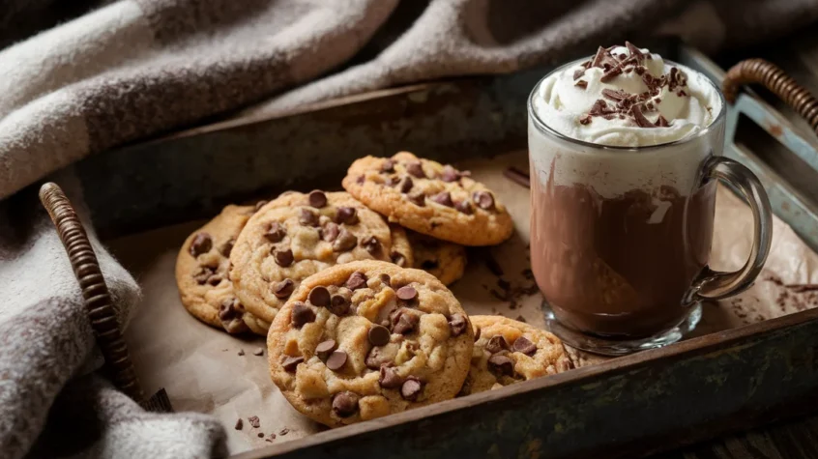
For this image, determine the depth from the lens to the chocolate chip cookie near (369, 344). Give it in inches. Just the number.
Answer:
25.8
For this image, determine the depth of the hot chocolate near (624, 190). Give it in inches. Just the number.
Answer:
25.5
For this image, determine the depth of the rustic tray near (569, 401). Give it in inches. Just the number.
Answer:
24.6
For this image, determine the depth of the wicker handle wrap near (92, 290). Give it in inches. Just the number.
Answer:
24.0
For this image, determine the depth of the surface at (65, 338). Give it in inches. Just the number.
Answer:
24.4
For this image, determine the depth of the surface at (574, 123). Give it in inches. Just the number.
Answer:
25.4
